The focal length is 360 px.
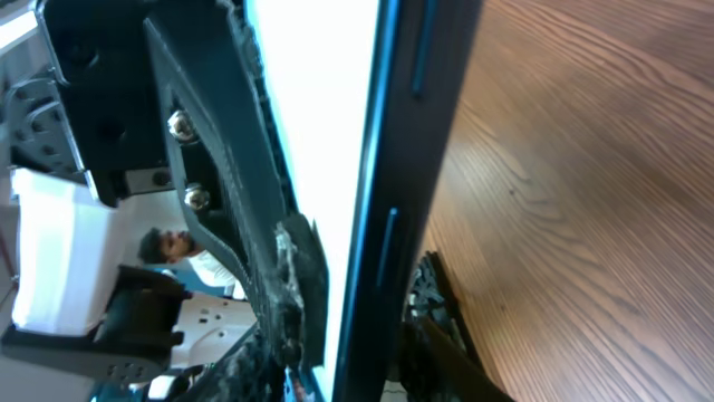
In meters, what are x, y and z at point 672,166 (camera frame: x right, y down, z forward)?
(0.263, -0.026, 0.295)

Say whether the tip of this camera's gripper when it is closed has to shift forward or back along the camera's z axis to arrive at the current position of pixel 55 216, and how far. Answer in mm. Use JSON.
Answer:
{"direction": "forward", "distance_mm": 130}

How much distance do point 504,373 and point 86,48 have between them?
0.471m

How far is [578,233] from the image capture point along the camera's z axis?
1.185 ft

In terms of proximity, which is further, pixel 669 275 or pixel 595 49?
pixel 595 49

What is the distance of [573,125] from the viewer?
38.9 cm

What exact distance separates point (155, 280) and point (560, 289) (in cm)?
39.7

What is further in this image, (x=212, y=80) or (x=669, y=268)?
(x=669, y=268)

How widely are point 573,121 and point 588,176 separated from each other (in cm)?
6.8

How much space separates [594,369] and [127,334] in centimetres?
41.0

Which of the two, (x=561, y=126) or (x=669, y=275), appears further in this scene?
(x=561, y=126)

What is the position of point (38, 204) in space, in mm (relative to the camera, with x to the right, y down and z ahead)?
(-193, 4, 219)

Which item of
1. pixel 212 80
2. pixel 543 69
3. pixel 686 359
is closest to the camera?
pixel 212 80

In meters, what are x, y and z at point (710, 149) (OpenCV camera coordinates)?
(0.272, -0.038, 0.274)

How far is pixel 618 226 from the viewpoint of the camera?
32.7 centimetres

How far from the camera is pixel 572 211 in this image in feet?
1.222

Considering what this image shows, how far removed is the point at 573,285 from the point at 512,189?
0.141m

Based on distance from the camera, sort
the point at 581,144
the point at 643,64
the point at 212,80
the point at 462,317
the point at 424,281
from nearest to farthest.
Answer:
the point at 212,80 → the point at 643,64 → the point at 581,144 → the point at 462,317 → the point at 424,281

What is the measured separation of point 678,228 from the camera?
283mm

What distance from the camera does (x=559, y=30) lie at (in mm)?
430

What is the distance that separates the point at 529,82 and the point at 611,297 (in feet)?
0.911

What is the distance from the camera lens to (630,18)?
1.148 ft

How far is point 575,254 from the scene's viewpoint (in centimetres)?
36.1

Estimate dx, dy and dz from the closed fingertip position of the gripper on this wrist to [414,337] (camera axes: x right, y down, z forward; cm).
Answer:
(1.4, -0.3, -1.1)

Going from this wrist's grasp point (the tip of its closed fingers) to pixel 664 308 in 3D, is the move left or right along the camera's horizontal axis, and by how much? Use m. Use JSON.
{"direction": "right", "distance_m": 0.246}

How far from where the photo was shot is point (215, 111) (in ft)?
0.231

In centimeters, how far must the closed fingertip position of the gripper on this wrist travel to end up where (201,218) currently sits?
5.0
